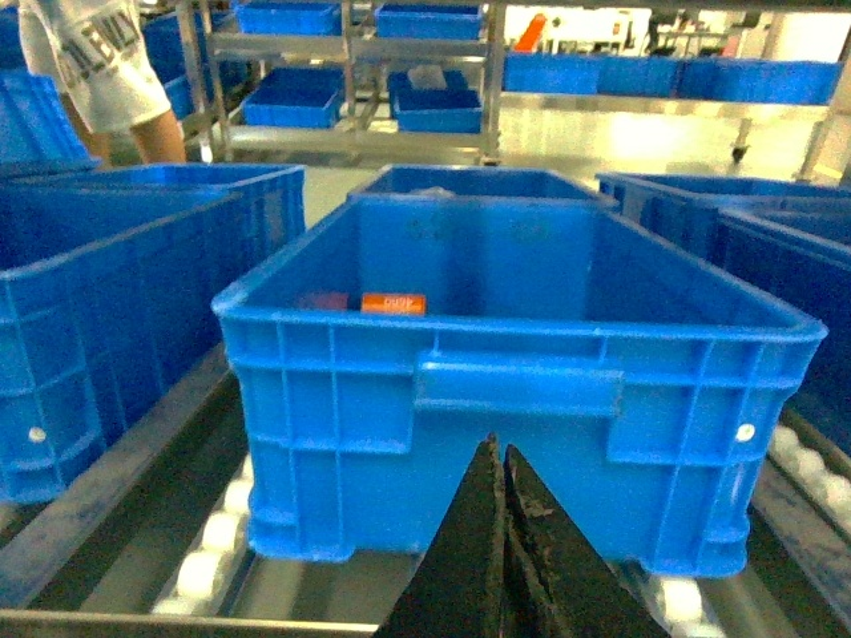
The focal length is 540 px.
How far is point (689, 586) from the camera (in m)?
0.32
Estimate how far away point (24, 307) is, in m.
0.32
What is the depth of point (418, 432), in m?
0.29
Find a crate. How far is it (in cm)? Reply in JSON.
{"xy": [355, 411], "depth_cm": 28.5}
